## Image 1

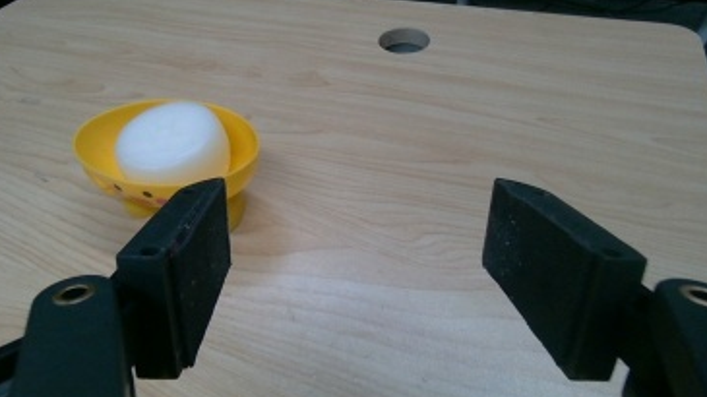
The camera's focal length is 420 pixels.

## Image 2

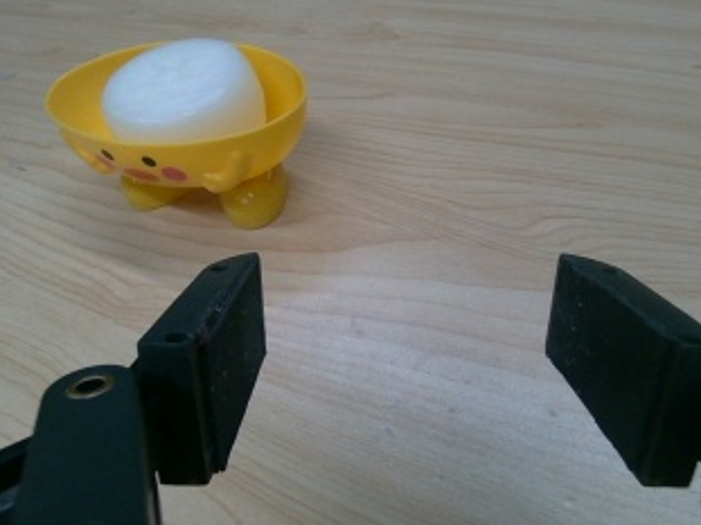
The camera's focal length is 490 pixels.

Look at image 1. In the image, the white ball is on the left.
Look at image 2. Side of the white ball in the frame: left.
